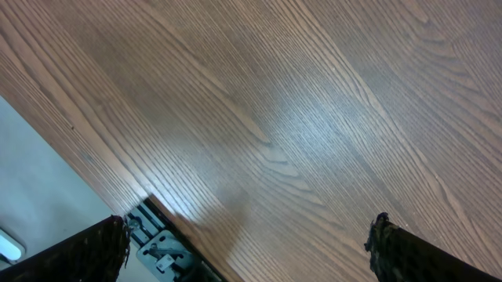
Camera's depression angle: 81°
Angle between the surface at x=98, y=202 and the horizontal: 0°
